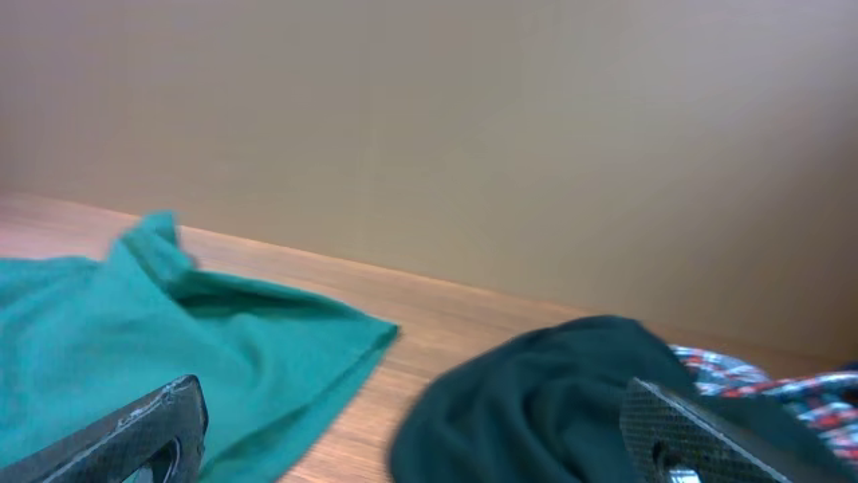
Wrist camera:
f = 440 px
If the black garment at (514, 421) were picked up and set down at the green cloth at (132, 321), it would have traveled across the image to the left.
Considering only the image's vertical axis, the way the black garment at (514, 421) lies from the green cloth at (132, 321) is down.
